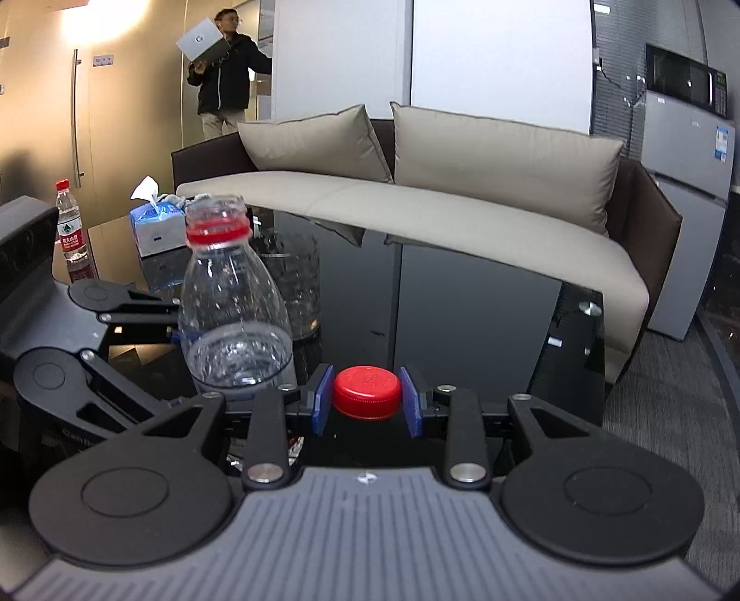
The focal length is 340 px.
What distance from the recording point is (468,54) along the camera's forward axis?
4.421 feet

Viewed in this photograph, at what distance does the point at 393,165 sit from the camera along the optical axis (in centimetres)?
161.0

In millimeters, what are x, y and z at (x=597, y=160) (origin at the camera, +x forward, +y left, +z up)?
(979, -846, 483)

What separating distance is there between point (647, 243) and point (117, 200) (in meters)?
3.79

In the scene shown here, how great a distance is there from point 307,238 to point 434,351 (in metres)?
0.18

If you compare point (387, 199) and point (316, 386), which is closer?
point (316, 386)

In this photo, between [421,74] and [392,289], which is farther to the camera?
[421,74]

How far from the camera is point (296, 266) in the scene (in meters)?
0.33

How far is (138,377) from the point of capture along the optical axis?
29.4 centimetres

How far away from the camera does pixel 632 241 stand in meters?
0.92

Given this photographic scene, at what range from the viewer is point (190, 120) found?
2.97 meters

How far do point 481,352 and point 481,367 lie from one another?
2.7cm

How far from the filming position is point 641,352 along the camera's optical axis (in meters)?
1.08

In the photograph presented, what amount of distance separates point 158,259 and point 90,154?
9.703 ft

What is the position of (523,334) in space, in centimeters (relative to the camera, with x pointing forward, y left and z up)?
(38.6, -19.2, -5.2)

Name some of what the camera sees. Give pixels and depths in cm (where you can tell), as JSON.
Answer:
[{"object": "bottle", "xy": [231, 301], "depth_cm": 15.7}, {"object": "beige sofa", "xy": [416, 194]}, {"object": "red cap", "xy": [368, 391], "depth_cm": 13.7}, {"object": "dark glass table", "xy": [472, 315]}, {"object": "tissue box", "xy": [157, 229], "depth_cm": 57.2}, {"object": "person", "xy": [227, 70]}]

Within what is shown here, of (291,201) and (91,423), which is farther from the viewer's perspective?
(291,201)

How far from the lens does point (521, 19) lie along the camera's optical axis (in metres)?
1.11
